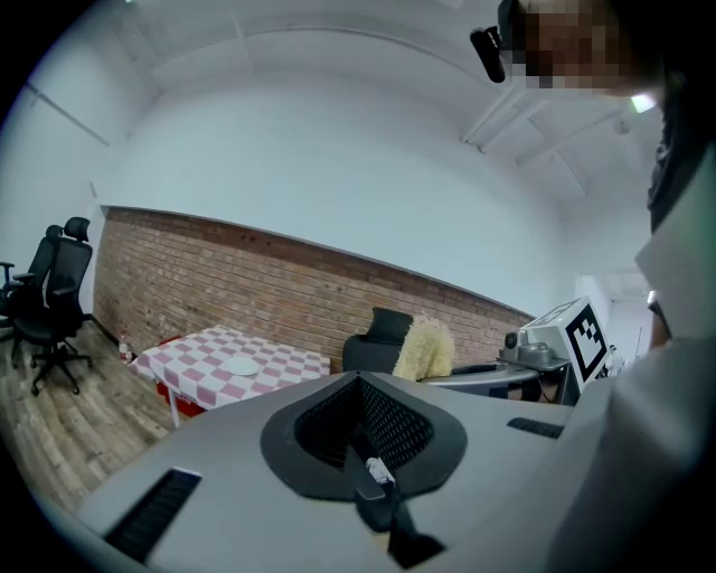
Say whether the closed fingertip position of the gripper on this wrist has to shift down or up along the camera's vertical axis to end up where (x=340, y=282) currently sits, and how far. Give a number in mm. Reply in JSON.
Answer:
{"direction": "up", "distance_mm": 87}

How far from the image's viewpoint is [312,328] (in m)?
1.072

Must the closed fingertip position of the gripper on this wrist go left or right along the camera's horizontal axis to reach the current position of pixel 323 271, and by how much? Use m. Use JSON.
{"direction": "left", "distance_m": 0.214}

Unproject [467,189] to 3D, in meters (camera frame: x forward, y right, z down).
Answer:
(1.093, 0.886, -0.782)

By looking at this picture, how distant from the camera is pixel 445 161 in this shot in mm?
1073

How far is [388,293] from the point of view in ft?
3.751

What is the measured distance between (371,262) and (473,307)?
0.945 m

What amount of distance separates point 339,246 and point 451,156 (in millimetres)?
1238

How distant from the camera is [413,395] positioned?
0.072m

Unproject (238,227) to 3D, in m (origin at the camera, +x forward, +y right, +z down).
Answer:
(1.007, -0.811, -0.419)

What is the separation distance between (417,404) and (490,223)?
1616 mm

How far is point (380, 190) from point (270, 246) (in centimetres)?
81.2

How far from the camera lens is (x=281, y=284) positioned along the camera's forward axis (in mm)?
1049

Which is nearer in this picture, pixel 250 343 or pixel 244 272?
pixel 250 343

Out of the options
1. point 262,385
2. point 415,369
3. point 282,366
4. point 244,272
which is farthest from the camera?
point 244,272

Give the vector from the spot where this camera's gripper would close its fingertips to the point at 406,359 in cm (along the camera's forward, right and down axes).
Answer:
(2.0, 3.4, 0.6)

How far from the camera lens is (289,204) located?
36.30 inches

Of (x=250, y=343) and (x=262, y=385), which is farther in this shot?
(x=250, y=343)

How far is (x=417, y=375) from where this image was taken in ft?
0.414

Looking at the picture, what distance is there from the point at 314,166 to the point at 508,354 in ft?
4.113

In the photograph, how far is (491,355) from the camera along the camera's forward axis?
128.0 centimetres

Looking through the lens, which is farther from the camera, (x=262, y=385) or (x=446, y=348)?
(x=262, y=385)

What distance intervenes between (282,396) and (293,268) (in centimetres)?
107.2

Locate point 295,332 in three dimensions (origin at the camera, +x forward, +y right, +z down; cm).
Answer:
(105.6, -39.1, 29.6)

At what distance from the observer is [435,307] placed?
3.913 feet

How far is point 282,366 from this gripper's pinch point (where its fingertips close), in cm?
83.4

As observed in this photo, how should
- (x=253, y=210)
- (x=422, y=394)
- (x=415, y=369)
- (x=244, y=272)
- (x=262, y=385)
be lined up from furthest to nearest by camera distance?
(x=244, y=272), (x=253, y=210), (x=262, y=385), (x=415, y=369), (x=422, y=394)
